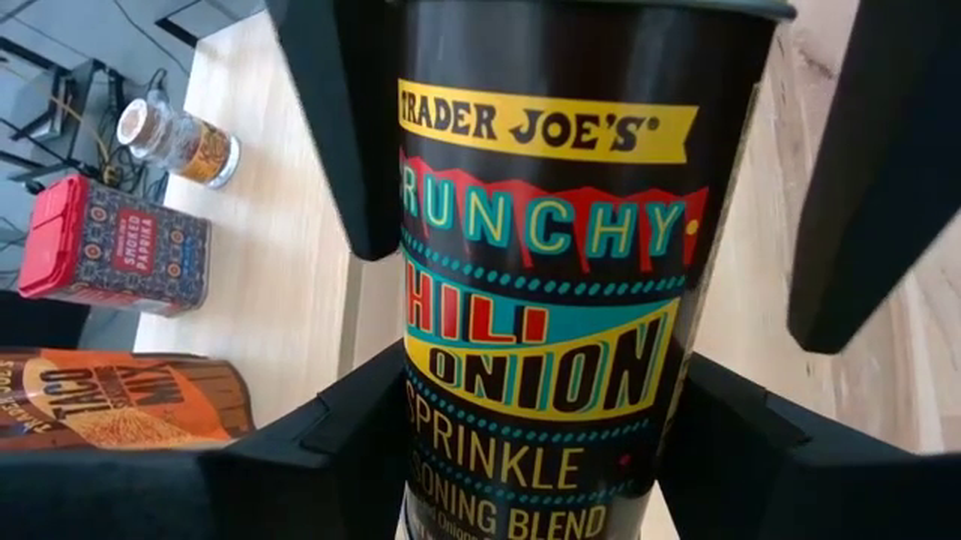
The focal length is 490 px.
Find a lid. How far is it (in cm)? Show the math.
Position in the image: (51, 254)
Endpoints: (43, 295), (64, 178)
Span in pixels = √((64 − 43)² + (295 − 178)²) = 119 px
True span ≈ 6.6 cm
Distance = focal length × true span / span in pixels = 490 × 6.6 / 119 = 27.2 cm
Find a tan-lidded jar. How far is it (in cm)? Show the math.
Position in the image: (171, 140)
Endpoints: (165, 168), (191, 115)
Span in pixels = √((191 − 165)² + (168 − 115)²) = 59 px
True span ≈ 3.8 cm
Distance = focal length × true span / span in pixels = 490 × 3.8 / 59 = 31.6 cm
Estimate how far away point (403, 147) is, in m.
0.071
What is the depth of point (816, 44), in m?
0.320
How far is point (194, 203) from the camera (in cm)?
35.0
